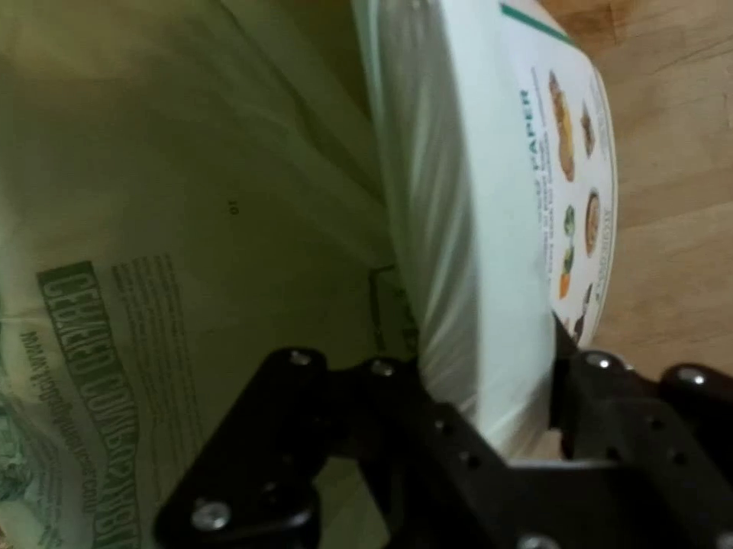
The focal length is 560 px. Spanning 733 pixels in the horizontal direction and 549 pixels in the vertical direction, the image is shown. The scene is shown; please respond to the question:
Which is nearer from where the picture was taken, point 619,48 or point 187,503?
point 187,503

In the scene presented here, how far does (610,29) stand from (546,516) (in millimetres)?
347

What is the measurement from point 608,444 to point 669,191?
0.321m

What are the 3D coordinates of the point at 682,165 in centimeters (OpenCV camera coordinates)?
(20.6, -7.2, 35.6)

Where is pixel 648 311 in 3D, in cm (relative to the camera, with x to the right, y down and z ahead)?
(19.7, 2.6, 38.2)

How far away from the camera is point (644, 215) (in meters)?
0.366

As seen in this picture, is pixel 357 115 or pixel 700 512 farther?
pixel 357 115

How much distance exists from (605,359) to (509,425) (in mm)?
44

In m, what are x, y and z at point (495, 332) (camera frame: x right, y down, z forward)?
(0.028, 0.013, 0.121)

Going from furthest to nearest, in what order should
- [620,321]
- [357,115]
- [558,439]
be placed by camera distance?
[620,321]
[357,115]
[558,439]

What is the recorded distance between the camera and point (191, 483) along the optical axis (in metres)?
0.090

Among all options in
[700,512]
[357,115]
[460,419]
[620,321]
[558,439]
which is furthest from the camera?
[620,321]

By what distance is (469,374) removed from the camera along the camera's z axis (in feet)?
0.391

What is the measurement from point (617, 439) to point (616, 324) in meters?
0.323

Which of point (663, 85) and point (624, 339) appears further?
point (624, 339)

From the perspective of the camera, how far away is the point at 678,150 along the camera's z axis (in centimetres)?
35.4

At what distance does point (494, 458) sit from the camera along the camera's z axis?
88mm

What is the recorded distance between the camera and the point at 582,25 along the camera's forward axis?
34.0 centimetres

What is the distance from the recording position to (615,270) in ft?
1.236

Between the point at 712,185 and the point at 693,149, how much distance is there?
0.028 meters

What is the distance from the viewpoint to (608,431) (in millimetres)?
95

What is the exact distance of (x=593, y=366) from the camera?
0.123 meters
